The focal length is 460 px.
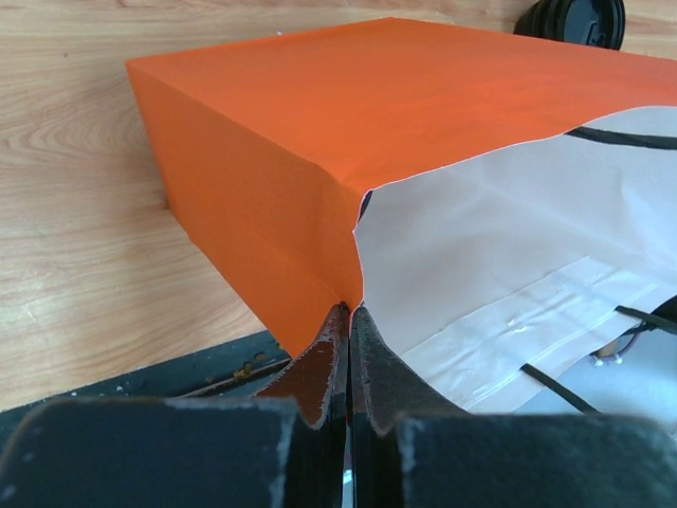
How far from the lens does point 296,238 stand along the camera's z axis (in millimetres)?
158

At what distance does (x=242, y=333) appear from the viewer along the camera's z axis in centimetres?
37.6

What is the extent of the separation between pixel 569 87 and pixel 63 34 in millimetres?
311

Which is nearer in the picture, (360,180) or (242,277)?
(360,180)

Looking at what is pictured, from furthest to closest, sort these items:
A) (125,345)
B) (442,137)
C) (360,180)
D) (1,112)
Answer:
(125,345) > (1,112) > (442,137) > (360,180)

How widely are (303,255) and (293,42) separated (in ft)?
0.67

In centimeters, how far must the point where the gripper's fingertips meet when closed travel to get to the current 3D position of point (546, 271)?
14.9

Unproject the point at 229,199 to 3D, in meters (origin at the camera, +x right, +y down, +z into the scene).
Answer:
(-0.050, -0.025, 0.210)

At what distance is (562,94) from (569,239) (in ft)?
0.30

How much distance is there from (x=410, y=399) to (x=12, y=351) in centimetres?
32.5

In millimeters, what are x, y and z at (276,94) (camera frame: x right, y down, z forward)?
(-27, -69, 199)

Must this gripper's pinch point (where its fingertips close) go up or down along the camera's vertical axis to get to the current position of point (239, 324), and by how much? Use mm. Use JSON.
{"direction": "down", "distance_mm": 38}

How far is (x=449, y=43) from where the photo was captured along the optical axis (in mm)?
270

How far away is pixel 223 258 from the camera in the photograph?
254 mm

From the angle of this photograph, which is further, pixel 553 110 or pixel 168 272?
pixel 168 272

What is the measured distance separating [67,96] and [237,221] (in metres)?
0.19

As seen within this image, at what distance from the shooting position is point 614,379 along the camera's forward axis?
2.057 feet

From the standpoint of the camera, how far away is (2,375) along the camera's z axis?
30.3cm

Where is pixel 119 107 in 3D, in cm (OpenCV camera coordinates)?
(-15.4, -10.3, 32.4)

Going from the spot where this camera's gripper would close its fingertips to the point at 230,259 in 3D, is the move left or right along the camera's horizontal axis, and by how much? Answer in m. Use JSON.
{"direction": "left", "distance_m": 0.061}

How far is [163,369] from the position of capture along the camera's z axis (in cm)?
35.8

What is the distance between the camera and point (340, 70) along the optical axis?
230 millimetres

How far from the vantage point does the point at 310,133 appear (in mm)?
156

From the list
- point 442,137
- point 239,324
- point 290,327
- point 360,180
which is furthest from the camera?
point 239,324

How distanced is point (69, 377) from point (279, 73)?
0.25 metres

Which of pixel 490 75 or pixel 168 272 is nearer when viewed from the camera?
pixel 490 75

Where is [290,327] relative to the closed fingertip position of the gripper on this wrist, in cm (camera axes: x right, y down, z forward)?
(-2.4, 1.2, 4.7)
